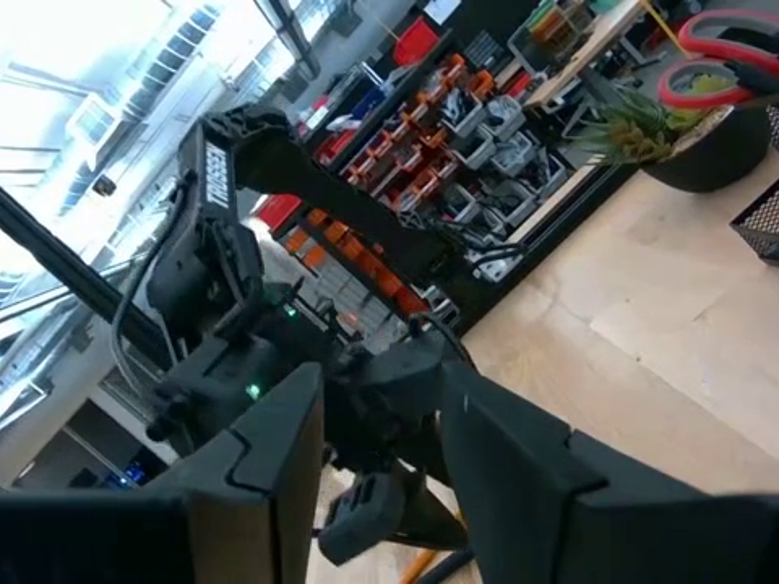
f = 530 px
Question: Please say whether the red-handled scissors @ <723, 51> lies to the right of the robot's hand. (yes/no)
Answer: Yes.

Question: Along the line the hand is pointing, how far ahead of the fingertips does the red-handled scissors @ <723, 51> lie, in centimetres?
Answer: The red-handled scissors @ <723, 51>: 27.5 cm.

